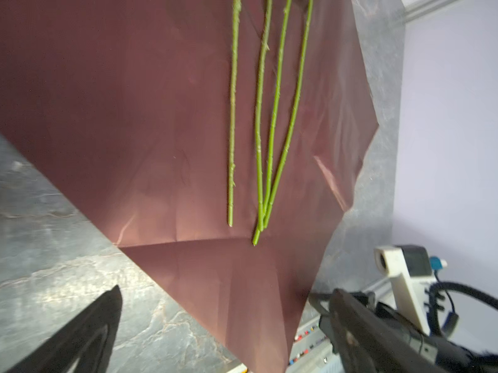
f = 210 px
Getting the fingertips onto the dark red wrapping paper at (98, 82) requires moving 9 cm to the left, 8 cm up and 11 cm forward.
